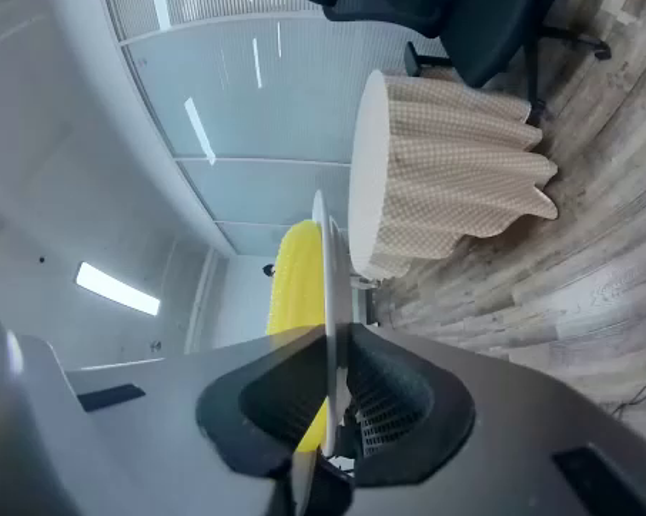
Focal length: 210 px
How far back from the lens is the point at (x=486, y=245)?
100.0 cm
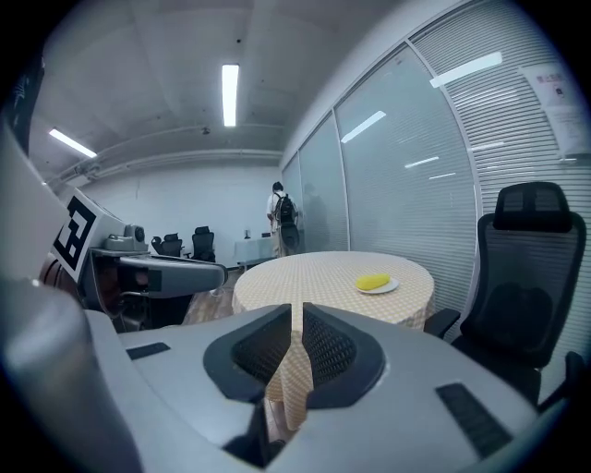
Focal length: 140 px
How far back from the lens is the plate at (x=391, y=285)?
44.3 cm
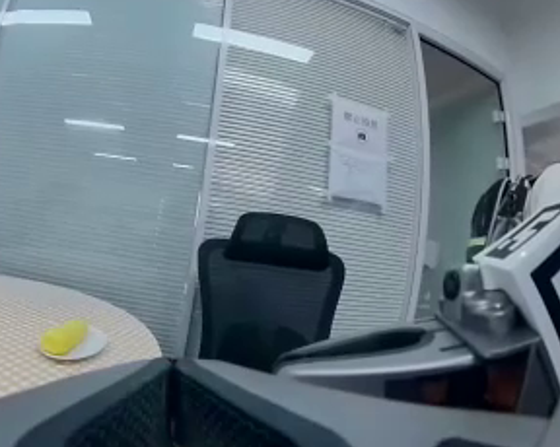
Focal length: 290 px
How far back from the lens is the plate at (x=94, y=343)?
48.0 cm
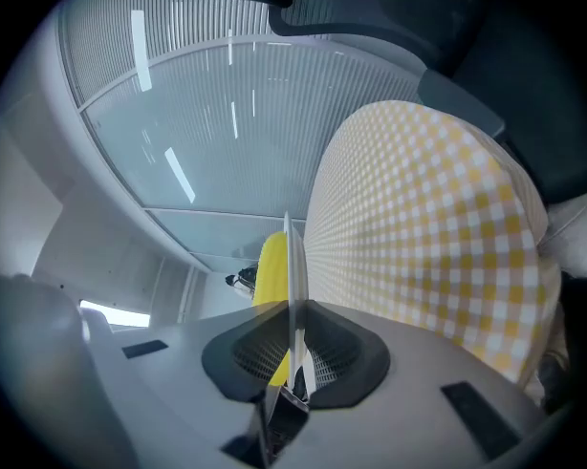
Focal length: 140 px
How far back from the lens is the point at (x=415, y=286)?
11.5 cm
